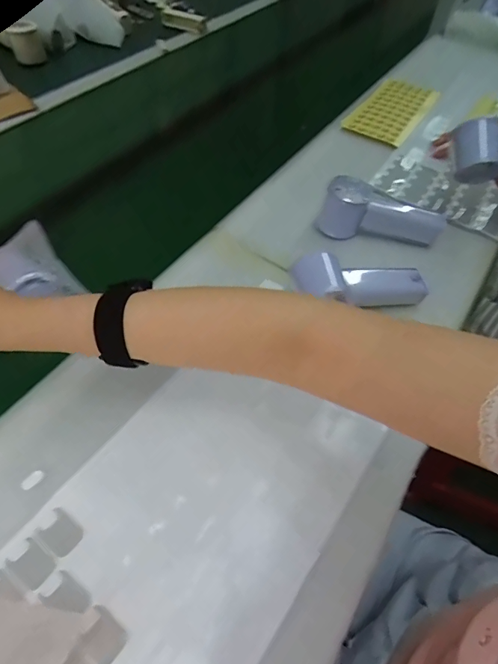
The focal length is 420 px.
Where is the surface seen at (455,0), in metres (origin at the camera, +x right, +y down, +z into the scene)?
(0.458, -0.738, 0.933)

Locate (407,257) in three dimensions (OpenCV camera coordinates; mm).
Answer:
(210, -99, 557)

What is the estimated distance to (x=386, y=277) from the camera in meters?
0.463

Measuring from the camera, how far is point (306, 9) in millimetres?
1108

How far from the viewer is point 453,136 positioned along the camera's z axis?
0.492m

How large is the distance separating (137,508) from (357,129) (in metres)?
0.671

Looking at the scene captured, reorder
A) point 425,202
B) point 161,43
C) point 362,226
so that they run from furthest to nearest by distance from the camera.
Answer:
point 161,43, point 425,202, point 362,226

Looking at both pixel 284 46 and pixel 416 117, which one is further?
pixel 284 46

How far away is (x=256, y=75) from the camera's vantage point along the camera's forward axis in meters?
1.335

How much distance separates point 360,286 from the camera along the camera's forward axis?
0.453m

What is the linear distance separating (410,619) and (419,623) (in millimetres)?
18

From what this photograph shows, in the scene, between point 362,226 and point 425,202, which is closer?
point 362,226

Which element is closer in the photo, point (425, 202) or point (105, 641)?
point (105, 641)

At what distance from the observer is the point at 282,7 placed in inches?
46.19

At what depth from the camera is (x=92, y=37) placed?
0.852 m

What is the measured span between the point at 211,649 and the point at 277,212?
2.155 ft

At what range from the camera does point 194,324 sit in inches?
12.02

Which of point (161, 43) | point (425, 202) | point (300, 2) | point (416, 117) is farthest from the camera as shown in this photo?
point (300, 2)

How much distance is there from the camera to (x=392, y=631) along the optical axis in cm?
40.6

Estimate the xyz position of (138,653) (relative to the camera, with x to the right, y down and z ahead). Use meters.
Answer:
(-0.075, 0.219, 0.285)

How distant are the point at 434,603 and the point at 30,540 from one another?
37.3cm

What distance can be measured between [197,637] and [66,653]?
8.7 cm

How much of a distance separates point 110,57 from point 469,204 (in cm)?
76.3
